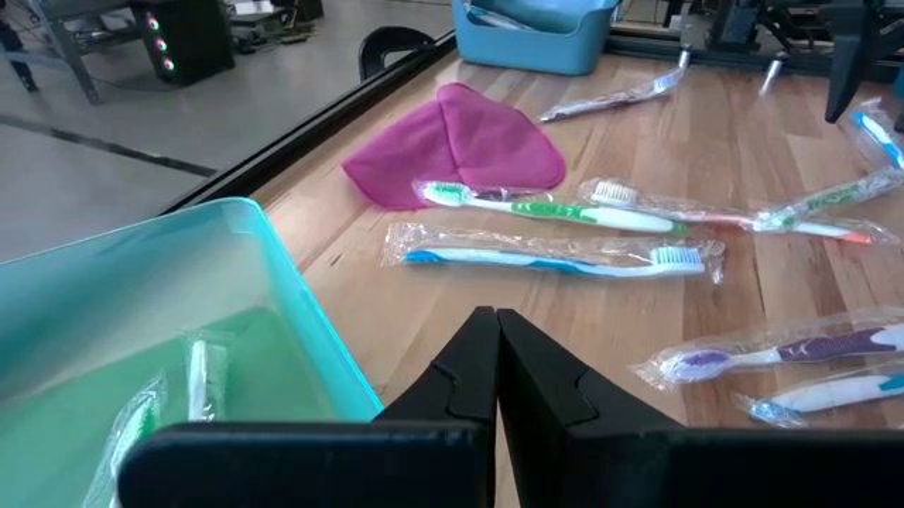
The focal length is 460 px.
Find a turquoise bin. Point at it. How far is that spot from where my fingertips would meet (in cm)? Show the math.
Where the fingertips would meet: pixel (497, 337), depth ≈ 11.0 cm
Turquoise bin: pixel (560, 50), depth ≈ 55.3 cm
Forward = object depth - fingertip depth = 55.3 - 11.0 = 44.3 cm
Right of the fingertips ≈ 11.8 cm
Down from the fingertips ≈ -27.2 cm
Total distance = sqrt(forward^2 + right^2 + down^2) = sqrt(44.3^2 + 11.8^2 + (-27.2)^2) = 53.3 cm
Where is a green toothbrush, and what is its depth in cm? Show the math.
Location: (444, 192)
Edge pixels: (418, 189), (685, 227)
Size in pixels = sqrt((685 - 418)^2 + (227 - 189)^2) = 270 px
Real size ≈ 19.4 cm
Depth = focal length * real size / size in pixels = 460 * 19.4 / 270 = 33.1 cm
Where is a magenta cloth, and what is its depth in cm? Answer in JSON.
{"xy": [466, 140], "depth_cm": 41.1}
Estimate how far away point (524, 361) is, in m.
0.08
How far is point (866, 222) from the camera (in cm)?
32.0
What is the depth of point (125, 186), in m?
2.17
